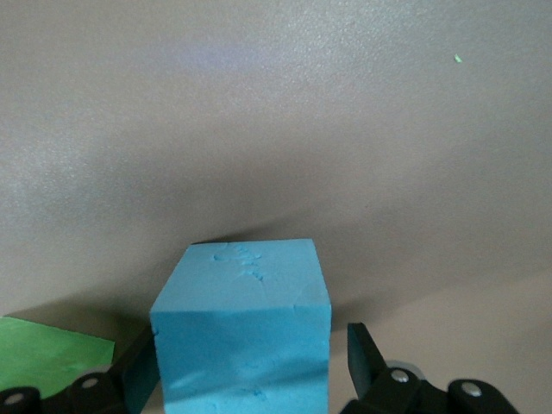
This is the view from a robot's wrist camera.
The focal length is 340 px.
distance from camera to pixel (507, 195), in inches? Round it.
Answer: 6 in
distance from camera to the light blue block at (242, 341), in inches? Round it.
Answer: 4 in
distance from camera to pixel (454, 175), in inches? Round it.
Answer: 6 in
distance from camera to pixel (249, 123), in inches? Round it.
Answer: 6 in
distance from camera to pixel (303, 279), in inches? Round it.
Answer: 5 in
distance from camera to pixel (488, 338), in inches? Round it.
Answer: 7 in
